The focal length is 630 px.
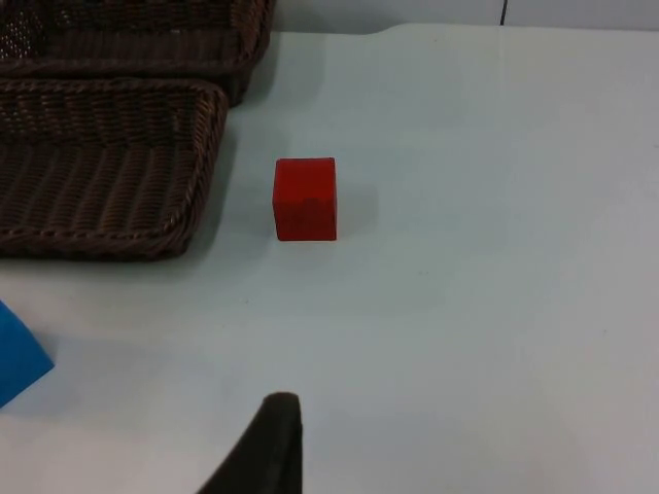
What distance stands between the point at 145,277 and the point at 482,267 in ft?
0.876

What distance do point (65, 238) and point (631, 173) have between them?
469 millimetres

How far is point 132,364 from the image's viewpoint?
1.477ft

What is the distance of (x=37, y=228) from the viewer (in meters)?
0.456

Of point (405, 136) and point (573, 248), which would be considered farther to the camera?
point (405, 136)

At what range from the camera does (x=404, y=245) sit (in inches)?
20.18

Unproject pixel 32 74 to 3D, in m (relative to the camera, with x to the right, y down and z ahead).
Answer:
(-0.268, -0.173, 0.575)

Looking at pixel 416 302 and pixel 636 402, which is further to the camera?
pixel 416 302

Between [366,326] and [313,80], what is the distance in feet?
1.045

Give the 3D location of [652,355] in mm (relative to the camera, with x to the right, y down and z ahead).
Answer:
(224, 63, 438)

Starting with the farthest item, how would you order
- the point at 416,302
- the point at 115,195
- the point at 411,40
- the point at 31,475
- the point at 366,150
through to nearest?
the point at 411,40 → the point at 366,150 → the point at 115,195 → the point at 416,302 → the point at 31,475

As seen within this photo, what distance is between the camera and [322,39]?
2.354ft

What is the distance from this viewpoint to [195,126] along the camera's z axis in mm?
567

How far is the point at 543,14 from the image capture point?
704mm

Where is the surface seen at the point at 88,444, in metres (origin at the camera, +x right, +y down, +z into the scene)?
(-0.156, 0.117, 0.413)

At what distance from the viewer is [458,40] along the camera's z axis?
704mm

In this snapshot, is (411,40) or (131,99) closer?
(131,99)

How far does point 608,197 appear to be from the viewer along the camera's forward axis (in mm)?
539

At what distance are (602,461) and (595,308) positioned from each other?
12.0cm

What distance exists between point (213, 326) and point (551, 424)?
9.60 inches

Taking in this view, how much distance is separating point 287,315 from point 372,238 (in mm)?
101

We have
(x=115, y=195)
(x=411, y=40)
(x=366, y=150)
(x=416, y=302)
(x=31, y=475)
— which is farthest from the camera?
(x=411, y=40)

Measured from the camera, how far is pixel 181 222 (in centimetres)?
45.7
